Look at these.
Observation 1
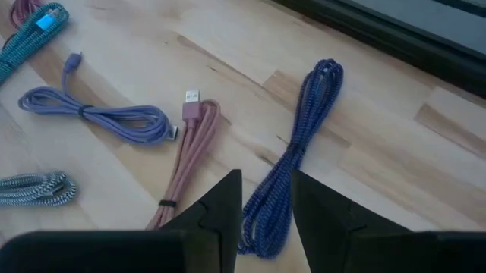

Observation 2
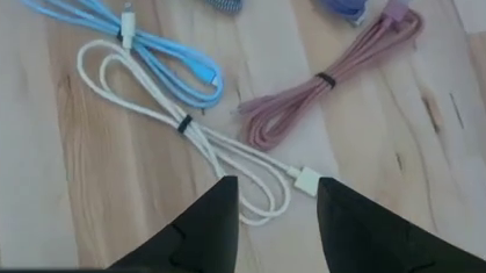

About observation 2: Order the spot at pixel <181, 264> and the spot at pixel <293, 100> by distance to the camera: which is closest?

spot at pixel <181, 264>

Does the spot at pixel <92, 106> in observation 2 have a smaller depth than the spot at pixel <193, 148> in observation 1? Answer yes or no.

no

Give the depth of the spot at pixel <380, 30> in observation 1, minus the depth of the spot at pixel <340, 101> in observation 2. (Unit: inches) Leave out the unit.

-2.2

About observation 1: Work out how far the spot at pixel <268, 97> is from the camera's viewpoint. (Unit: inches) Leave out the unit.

8.7

